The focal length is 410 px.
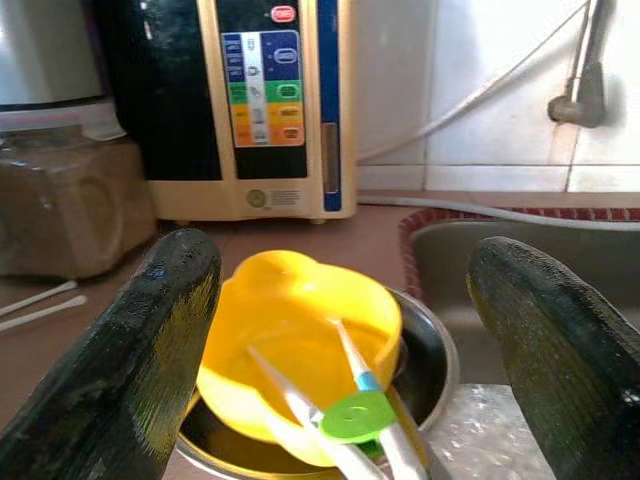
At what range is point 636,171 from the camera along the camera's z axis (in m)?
0.533

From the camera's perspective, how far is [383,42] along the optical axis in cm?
49.6

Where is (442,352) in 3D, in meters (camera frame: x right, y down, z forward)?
(0.065, 0.060, 0.217)

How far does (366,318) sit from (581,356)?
174 millimetres

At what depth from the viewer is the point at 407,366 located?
22.7 centimetres

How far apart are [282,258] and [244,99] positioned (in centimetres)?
18.2

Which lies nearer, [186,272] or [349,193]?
[186,272]

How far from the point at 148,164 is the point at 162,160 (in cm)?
1.6

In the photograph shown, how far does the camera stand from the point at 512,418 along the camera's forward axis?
0.173 meters

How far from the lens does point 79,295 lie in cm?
33.5

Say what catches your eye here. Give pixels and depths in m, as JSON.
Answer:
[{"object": "green disc", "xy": [358, 416], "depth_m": 0.137}]

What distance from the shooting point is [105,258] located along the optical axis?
34.5cm

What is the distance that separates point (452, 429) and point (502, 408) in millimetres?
26

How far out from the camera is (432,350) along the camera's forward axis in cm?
22.6

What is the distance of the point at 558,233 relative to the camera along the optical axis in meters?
0.474

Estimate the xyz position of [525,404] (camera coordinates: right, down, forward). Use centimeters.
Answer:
(4.1, 3.2, 8.0)

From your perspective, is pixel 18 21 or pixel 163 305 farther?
pixel 18 21
